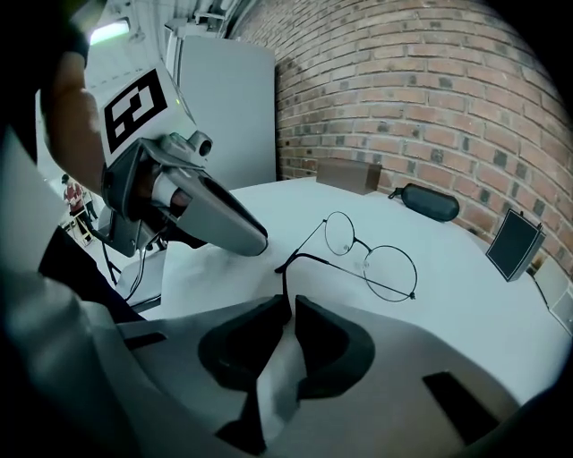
**Camera-wise, the spot at pixel 207,267 or the spot at pixel 396,180, which is closer?**
the spot at pixel 207,267

**how far away is the spot at pixel 261,146 from the camera in this shot**
26.3 inches

**please estimate depth for the spot at pixel 295,143**
26.9 inches

